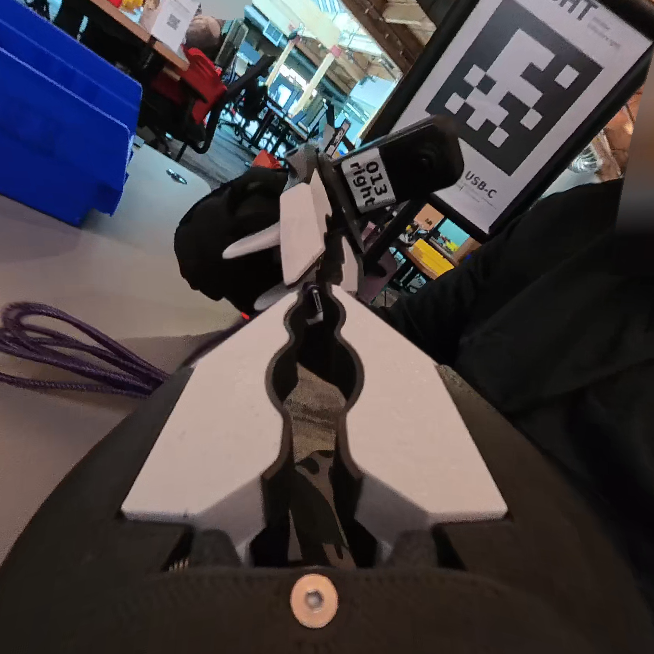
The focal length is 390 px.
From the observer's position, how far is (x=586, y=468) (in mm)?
292

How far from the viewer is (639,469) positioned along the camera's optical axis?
265mm

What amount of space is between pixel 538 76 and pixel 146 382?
0.59m

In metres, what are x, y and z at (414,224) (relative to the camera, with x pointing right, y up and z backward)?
(0.669, 0.792, -3.028)

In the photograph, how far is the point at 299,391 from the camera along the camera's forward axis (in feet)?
1.74

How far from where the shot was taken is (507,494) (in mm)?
66

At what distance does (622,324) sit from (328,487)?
0.29 meters

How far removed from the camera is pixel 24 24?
386 mm

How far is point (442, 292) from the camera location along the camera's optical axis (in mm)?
484

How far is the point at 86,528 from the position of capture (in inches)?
2.34

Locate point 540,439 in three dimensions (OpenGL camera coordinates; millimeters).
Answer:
(173, -91, -318)

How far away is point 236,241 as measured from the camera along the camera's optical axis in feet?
0.70

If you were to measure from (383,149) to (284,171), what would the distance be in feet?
0.27

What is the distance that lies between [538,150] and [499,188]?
0.06 metres

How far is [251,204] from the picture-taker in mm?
216

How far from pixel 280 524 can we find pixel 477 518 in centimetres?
20.3

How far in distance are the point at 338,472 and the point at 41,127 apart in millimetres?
342

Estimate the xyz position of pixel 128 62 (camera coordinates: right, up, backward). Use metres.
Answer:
(-1.012, 1.342, -1.960)
